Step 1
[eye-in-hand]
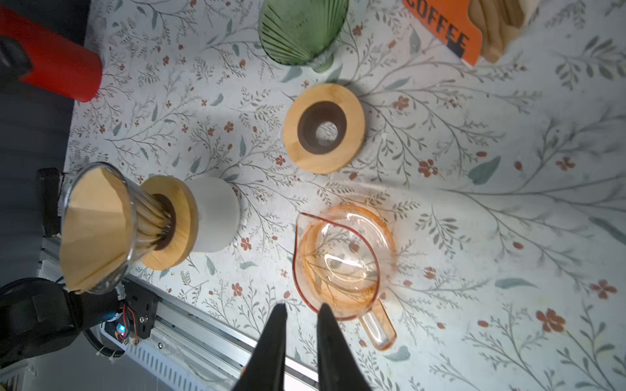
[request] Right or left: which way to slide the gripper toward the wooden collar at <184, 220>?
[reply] left
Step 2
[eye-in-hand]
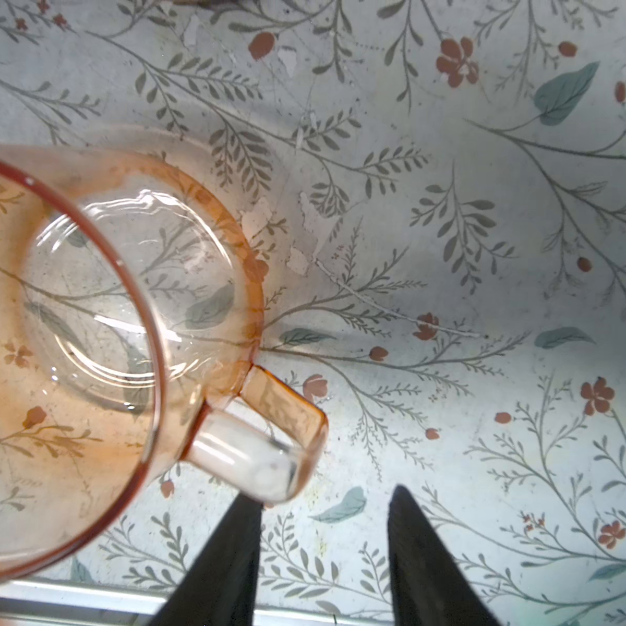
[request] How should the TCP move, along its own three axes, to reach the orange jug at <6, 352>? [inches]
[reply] left 5.0in, then up 0.3in, then forward 2.3in
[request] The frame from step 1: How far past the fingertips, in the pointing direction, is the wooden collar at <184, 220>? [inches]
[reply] 5.3in
